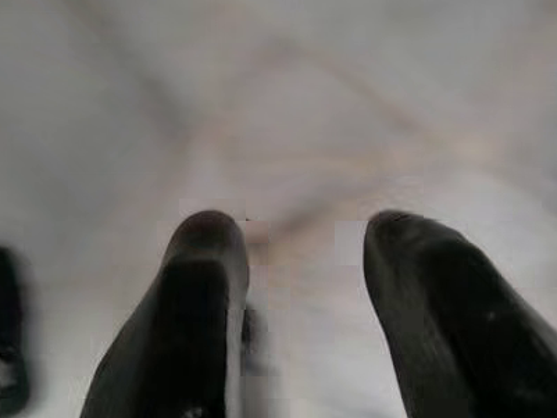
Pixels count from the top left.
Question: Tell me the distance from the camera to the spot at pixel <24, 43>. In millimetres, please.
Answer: 753

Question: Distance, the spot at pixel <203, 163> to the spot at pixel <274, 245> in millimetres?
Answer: 137

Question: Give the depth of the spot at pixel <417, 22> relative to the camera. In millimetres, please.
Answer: 761

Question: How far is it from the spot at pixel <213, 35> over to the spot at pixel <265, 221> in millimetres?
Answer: 270

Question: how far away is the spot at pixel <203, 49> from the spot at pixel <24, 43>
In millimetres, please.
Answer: 252

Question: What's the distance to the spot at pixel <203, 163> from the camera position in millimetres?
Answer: 702

